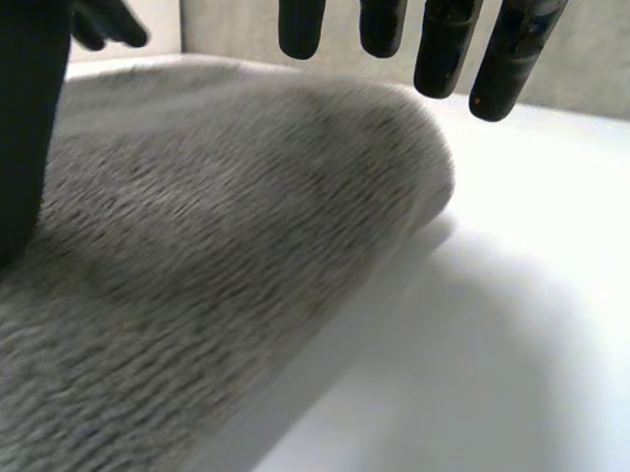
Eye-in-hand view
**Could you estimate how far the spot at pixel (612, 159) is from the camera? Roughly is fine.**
44 cm.

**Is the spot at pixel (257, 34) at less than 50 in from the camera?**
Yes.

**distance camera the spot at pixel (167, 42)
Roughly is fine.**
85 cm.

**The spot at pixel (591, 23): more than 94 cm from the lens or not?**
No.

